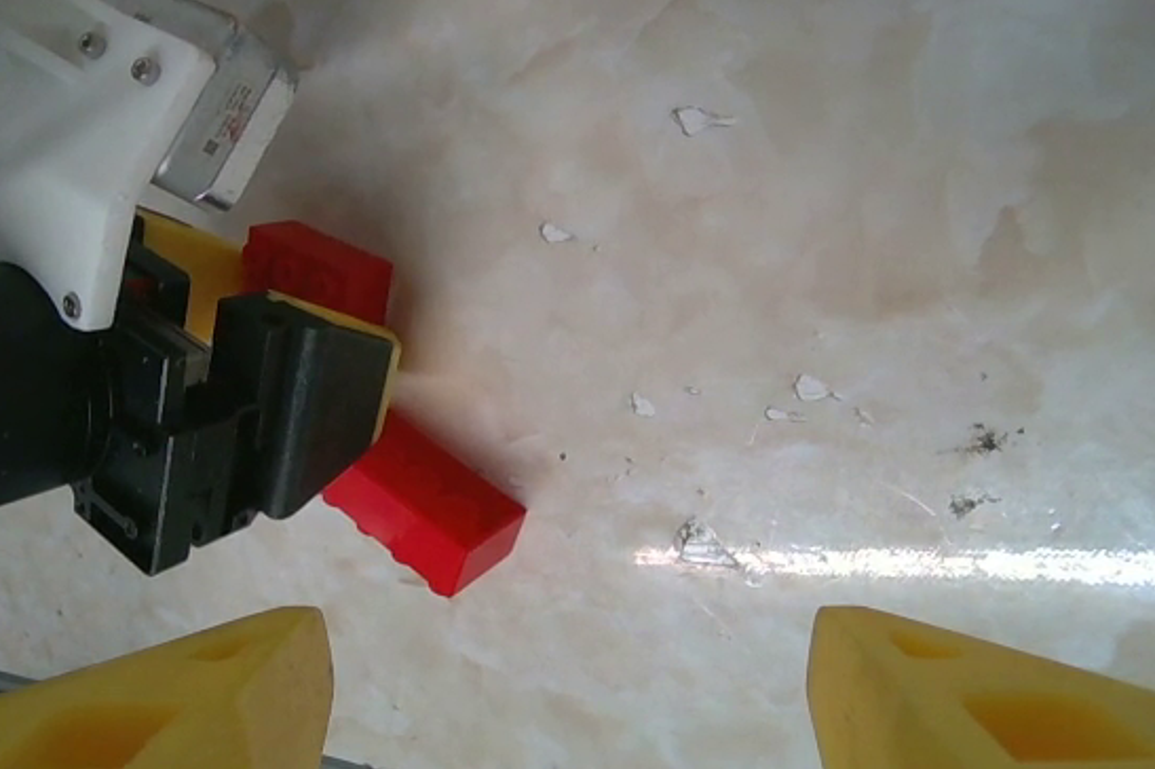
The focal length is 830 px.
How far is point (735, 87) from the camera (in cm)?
20.0
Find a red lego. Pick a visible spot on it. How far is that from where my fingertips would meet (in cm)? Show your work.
Where the fingertips would meet: at (569, 648), depth: about 9.3 cm
Red lego: at (410, 495), depth: about 25.3 cm
Forward = object depth - fingertip depth = 25.3 - 9.3 = 16.0 cm
Right of the fingertips: about -4.7 cm
Down from the fingertips: about 1.4 cm
Distance = sqrt(forward^2 + right^2 + down^2) = sqrt(16.0^2 + (-4.7)^2 + 1.4^2) = 16.7 cm
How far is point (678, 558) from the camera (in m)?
0.24
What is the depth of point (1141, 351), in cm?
16.7
